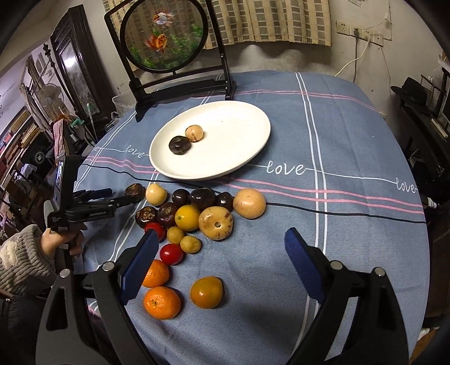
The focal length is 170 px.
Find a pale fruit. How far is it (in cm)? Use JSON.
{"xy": [194, 133], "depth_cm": 35.2}
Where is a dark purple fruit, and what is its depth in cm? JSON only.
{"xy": [180, 145], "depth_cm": 33.9}
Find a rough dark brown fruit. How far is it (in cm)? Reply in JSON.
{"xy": [134, 192], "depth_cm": 30.2}
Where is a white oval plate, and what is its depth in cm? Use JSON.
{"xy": [213, 174], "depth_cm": 26.2}
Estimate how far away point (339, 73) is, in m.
0.728
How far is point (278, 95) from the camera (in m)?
0.417
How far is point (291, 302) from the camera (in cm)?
15.6
